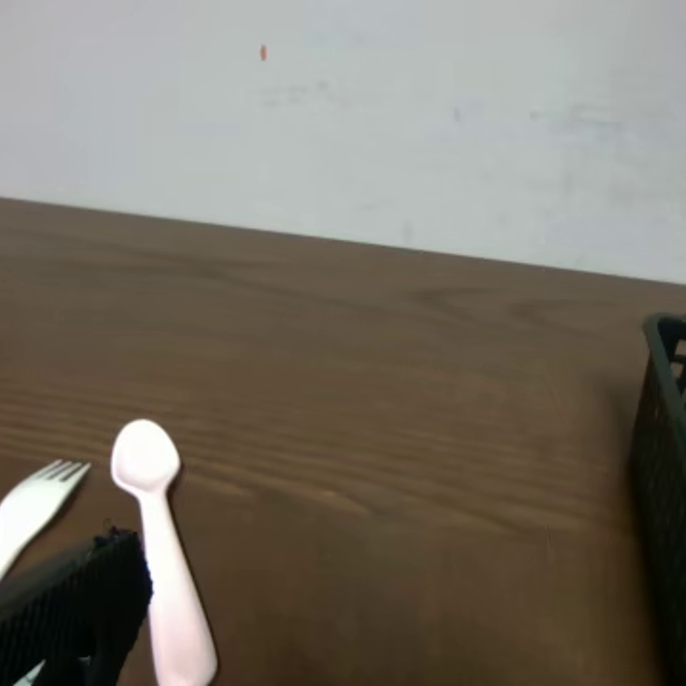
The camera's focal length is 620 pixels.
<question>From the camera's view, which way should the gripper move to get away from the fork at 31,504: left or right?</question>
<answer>Right.</answer>
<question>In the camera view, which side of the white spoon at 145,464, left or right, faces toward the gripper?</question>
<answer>Right.</answer>
